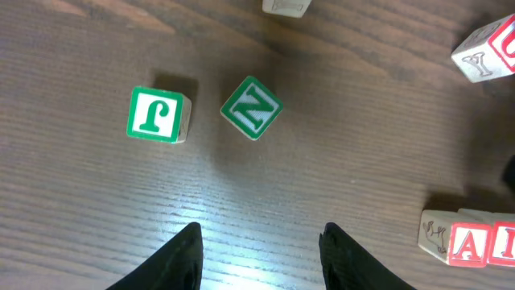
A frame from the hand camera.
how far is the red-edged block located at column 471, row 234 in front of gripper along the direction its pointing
6.2 cm
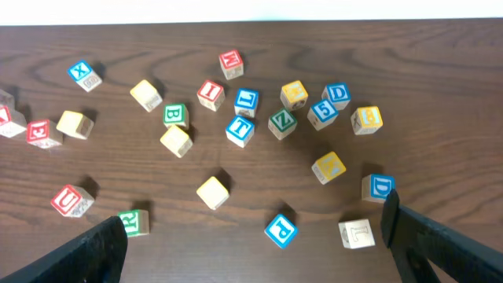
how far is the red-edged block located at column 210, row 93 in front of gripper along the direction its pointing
30.0 cm
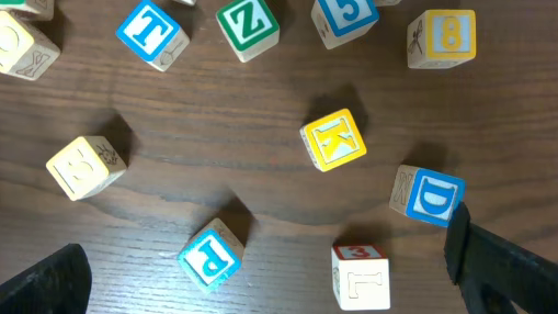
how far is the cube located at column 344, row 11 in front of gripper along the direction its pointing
15.6 cm
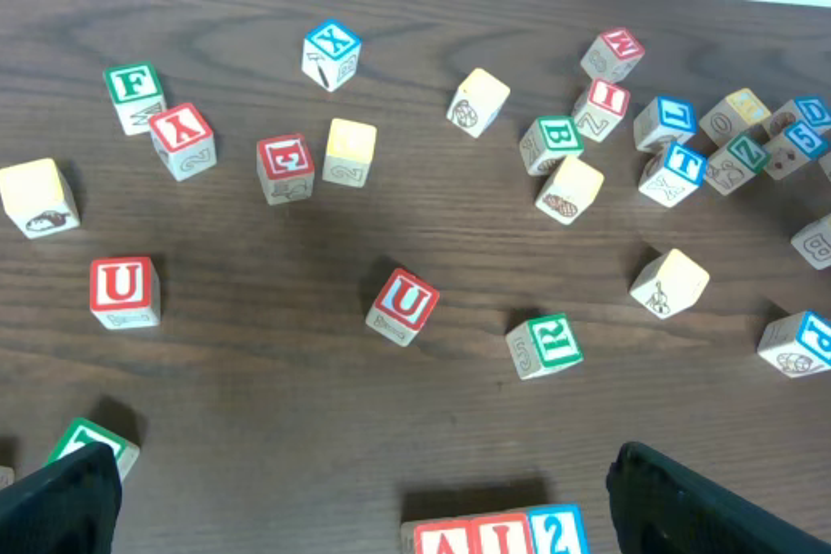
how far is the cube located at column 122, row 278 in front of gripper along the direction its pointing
18.0 cm
